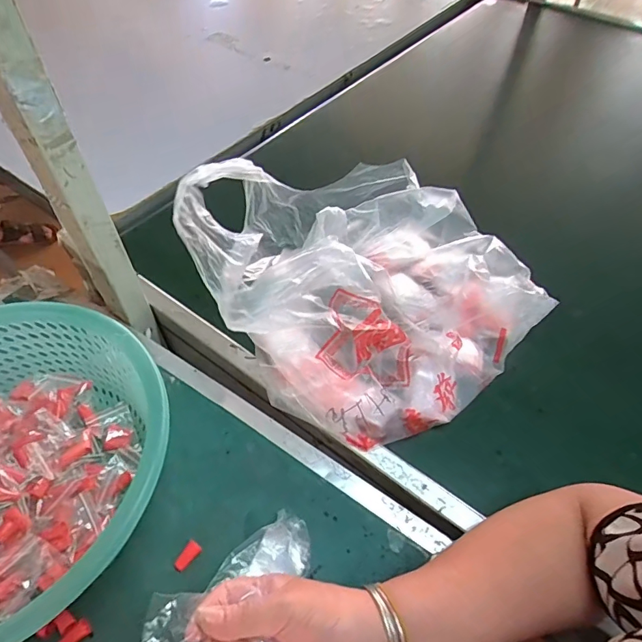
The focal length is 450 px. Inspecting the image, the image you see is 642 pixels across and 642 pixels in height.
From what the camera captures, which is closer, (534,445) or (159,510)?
(159,510)

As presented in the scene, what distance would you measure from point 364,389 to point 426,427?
77mm

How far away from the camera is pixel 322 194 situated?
0.589 metres

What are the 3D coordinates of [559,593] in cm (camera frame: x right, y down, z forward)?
(16.4, 18.8, 30.7)

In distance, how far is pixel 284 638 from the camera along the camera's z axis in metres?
0.286

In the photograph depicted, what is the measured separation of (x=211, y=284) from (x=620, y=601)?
38.1cm

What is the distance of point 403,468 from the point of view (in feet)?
1.393

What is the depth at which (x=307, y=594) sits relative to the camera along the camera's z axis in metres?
0.297

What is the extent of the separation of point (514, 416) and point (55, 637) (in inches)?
17.79

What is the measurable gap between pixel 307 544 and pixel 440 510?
0.124 m

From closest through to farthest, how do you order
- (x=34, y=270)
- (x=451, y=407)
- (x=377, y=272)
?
(x=451, y=407) < (x=377, y=272) < (x=34, y=270)

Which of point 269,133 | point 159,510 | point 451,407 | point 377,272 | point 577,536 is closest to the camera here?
point 577,536

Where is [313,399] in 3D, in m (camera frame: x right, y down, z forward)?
(-0.007, 0.076, 0.433)

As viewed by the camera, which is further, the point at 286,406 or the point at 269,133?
the point at 269,133

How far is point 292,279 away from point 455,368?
0.642 feet

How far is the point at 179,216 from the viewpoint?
42.7cm

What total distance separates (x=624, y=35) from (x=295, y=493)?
5.640 feet

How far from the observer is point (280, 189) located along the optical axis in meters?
0.538

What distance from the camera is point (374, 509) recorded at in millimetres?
412

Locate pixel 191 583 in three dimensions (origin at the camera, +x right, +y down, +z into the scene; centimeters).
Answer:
(-10.7, 21.7, 36.9)

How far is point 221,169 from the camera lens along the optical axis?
0.459 metres

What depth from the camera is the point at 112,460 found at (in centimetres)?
41.3

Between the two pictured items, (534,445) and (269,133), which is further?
(269,133)
